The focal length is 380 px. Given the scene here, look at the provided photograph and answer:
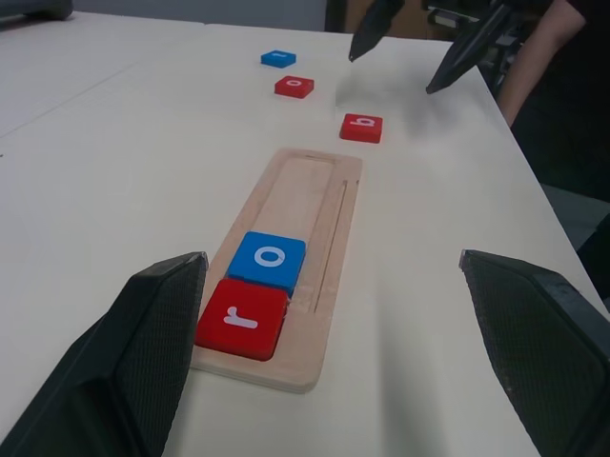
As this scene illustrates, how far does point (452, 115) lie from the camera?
1.062 ft

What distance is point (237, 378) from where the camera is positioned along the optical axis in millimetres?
131

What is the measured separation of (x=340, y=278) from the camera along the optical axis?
172 millimetres

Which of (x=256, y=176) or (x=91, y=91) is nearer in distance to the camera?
(x=256, y=176)

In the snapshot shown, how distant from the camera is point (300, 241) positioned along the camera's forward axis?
0.173m

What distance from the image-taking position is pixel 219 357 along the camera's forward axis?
0.132m

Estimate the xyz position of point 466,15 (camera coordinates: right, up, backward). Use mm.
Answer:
(119, 160, -274)

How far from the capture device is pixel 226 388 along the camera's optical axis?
0.424 feet

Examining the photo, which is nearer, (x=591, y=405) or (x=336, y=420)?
(x=591, y=405)

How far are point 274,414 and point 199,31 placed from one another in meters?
0.531

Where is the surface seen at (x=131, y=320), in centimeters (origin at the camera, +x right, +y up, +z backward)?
(-3.1, -1.6, -6.6)

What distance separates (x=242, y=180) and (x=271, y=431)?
0.487 ft

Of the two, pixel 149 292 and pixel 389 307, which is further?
pixel 389 307

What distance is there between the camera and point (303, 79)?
1.163 ft

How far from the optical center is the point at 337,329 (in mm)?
151

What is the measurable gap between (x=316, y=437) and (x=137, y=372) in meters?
0.076
